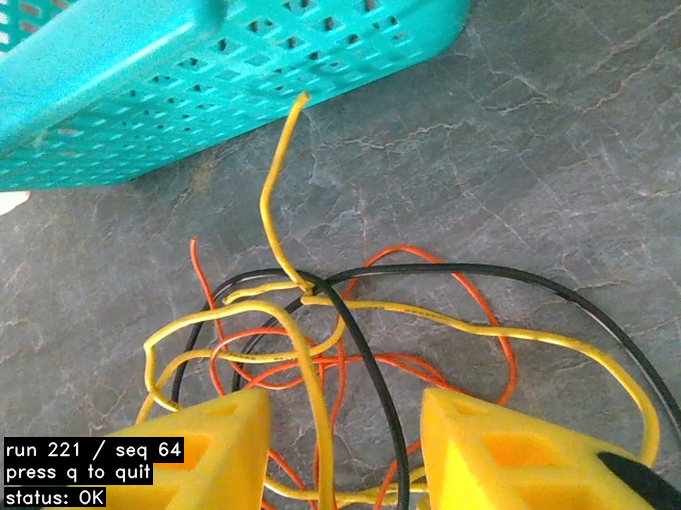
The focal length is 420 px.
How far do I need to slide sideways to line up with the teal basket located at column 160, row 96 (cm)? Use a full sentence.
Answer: The lateral move that lines the hand up with the teal basket located at column 160, row 96 is 5.2 centimetres to the left.
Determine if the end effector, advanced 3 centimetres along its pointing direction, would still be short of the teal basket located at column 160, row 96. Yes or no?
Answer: yes
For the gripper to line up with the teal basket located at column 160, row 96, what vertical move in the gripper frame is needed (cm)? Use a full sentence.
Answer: The gripper's vertical error to the teal basket located at column 160, row 96, expressed in its own frame, is 6.1 centimetres up.
